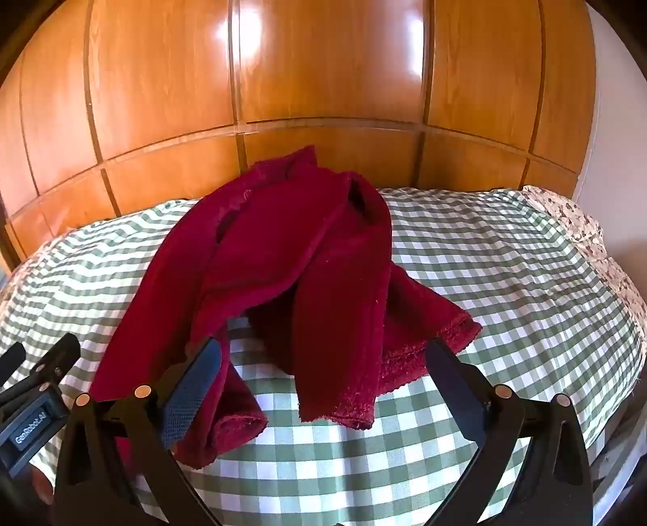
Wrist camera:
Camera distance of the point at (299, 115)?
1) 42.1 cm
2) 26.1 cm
1) 42.1 cm
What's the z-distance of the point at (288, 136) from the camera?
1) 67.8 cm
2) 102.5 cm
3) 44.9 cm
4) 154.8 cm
3) 44.9 cm
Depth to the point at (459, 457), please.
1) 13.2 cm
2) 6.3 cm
1) 13.2 cm
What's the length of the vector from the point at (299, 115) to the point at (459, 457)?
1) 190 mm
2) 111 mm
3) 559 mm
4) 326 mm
3) 559 mm
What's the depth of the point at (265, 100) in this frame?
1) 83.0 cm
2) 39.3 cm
2) 39.3 cm
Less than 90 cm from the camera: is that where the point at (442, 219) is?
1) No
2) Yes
2) Yes
